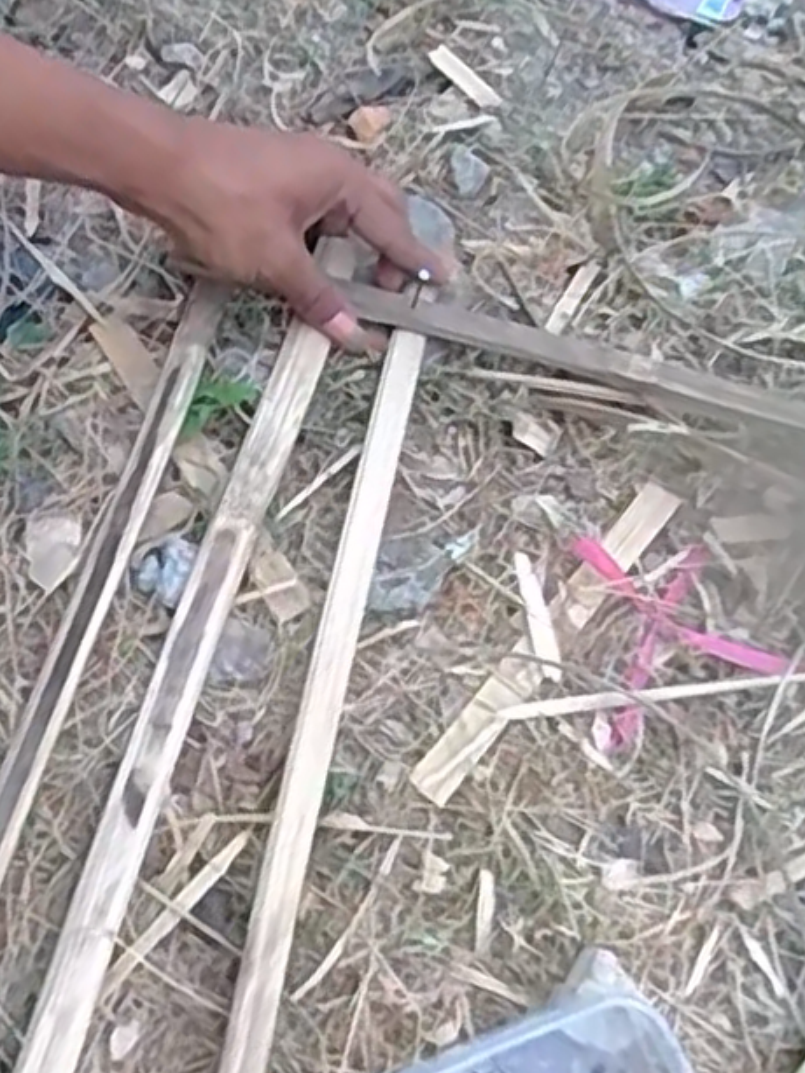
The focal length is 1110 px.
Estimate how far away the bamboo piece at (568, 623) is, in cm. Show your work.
Opposite edges: (671, 492), (421, 796)
True span ~ 16.4 cm
Apparent span = sqrt((671 - 421)**2 + (796 - 492)**2) = 394 px
Distance from the camera = focal length * true span / apparent span = 1110 * 16.4 / 394 = 46.2 cm
